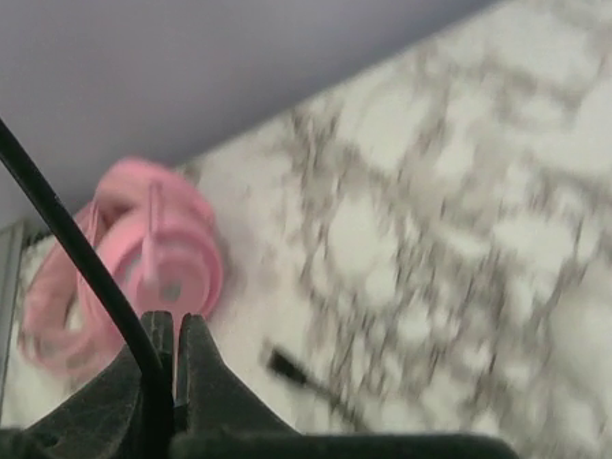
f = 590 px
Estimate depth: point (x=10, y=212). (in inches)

approximately 26.5 in

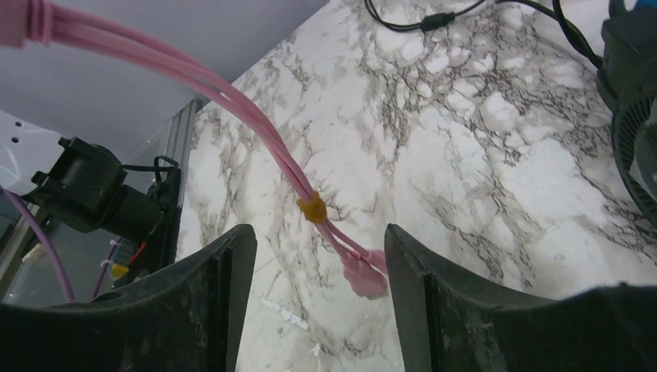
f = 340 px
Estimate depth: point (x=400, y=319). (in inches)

approximately 4.4 in

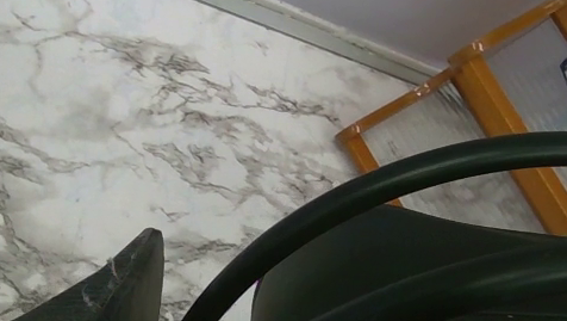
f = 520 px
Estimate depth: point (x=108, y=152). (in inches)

approximately 17.7 in

